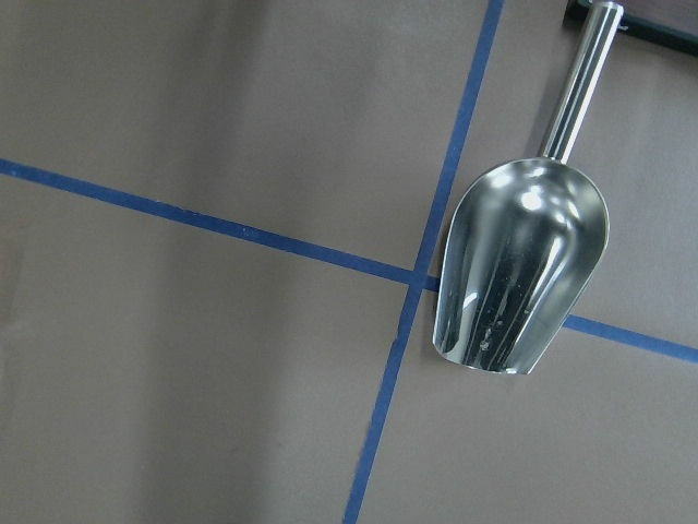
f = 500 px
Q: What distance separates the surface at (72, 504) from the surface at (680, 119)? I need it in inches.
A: 19.9 in.
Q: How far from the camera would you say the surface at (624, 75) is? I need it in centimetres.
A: 34.9 cm.
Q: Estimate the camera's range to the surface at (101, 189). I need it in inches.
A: 13.6 in.
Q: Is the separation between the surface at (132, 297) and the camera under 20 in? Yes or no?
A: Yes.
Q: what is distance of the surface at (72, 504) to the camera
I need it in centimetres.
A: 35.5 cm.
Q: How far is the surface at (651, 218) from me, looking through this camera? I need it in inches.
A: 14.0 in.
